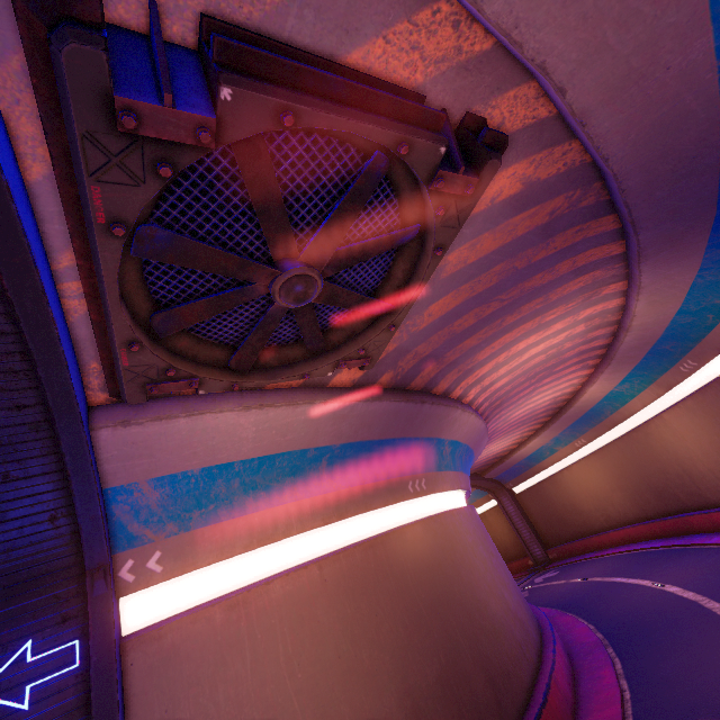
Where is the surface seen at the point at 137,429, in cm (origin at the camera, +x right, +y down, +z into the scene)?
(-456, 142, 739)

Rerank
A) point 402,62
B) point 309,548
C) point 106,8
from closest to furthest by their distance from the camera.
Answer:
1. point 106,8
2. point 402,62
3. point 309,548

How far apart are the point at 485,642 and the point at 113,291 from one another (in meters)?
15.1

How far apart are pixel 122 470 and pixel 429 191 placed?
8116mm

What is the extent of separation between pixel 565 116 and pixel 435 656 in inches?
537

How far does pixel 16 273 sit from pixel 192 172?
248cm

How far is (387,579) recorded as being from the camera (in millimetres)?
11242

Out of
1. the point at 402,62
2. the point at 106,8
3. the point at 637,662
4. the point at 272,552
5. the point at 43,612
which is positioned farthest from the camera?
the point at 637,662

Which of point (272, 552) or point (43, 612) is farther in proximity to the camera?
point (272, 552)

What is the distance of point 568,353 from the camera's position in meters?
19.5

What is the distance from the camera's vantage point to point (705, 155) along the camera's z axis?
6906 millimetres

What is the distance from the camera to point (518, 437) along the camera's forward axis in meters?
35.5

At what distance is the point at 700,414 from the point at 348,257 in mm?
25599

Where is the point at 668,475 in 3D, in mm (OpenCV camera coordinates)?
(22544, 8418, 26281)

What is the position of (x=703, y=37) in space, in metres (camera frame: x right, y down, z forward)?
(4.42, -4.14, 4.63)

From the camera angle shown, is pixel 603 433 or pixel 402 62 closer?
pixel 402 62

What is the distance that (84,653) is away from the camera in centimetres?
679

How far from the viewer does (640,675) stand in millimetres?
13289

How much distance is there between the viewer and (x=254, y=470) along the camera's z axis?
31.6 feet

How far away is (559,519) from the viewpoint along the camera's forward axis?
1540 inches

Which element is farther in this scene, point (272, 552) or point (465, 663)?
point (465, 663)

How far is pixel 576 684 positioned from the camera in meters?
14.5

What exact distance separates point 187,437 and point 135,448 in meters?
0.99
